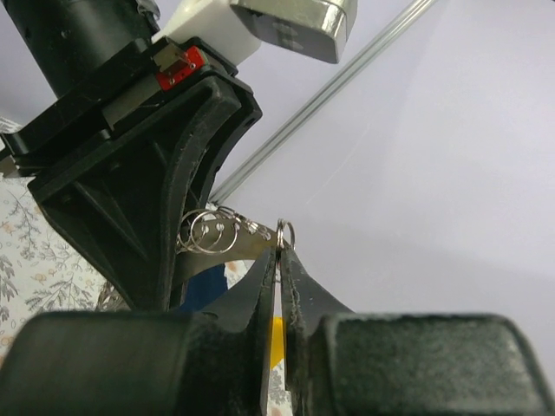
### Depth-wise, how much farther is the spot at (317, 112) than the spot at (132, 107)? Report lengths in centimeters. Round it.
About 86 centimetres.

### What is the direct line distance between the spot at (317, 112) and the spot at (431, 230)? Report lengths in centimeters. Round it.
About 48 centimetres.

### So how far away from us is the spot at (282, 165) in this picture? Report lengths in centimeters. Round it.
About 101 centimetres.

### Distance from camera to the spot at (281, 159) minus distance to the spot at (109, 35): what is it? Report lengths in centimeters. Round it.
About 88 centimetres.

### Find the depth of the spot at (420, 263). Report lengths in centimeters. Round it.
About 72 centimetres.

